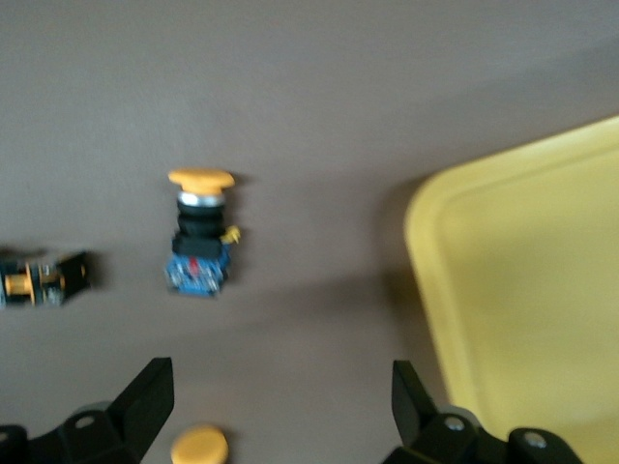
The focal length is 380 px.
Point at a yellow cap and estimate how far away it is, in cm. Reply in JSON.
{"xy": [198, 181], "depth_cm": 22.9}
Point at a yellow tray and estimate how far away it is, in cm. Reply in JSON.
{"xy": [513, 231], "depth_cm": 25.0}
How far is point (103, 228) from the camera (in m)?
0.262
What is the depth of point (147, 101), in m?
0.243
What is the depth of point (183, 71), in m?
0.238
